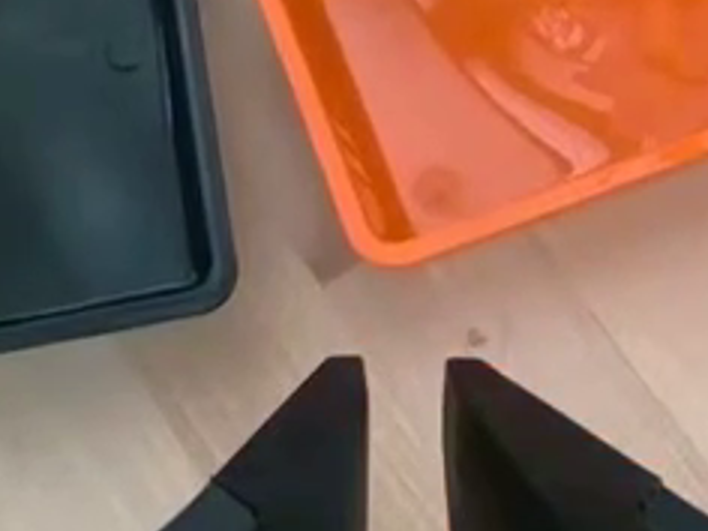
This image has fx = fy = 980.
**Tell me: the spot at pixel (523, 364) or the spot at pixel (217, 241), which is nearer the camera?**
The spot at pixel (217, 241).

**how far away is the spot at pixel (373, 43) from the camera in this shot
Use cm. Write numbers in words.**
Twenty-four centimetres.

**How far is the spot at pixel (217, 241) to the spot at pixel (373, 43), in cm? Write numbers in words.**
Eight centimetres.

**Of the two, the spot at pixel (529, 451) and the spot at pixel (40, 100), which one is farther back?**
The spot at pixel (40, 100).

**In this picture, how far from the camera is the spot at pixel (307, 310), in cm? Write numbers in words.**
Twenty-two centimetres.

